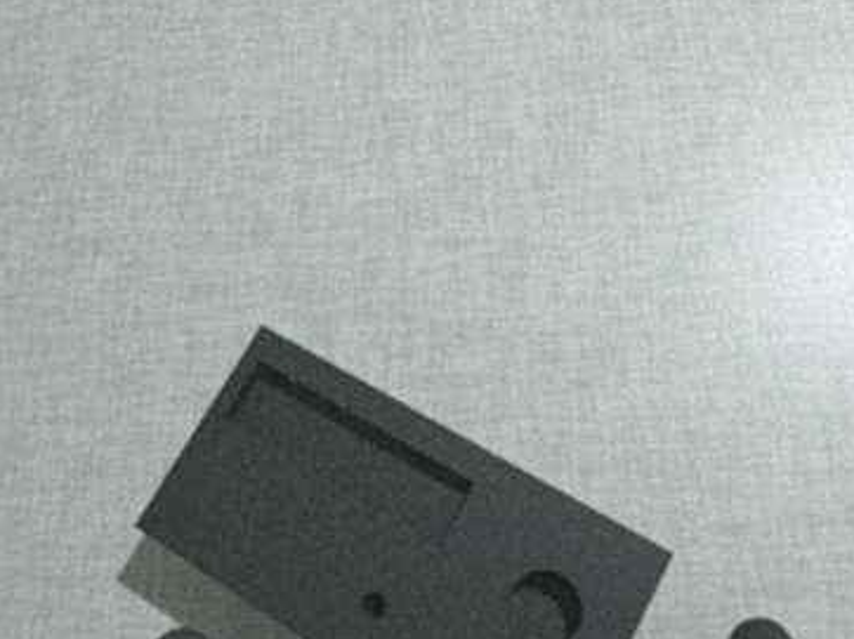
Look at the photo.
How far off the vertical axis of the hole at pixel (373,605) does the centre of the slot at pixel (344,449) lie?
1.5 in.
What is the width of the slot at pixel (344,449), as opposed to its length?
0.7 in.
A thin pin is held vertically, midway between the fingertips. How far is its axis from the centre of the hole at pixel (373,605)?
1.2 in.
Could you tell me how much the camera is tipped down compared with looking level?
71°.
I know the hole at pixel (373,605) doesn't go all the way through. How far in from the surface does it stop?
0.3 in.
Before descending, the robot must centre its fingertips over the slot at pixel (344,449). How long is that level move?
2.4 in.
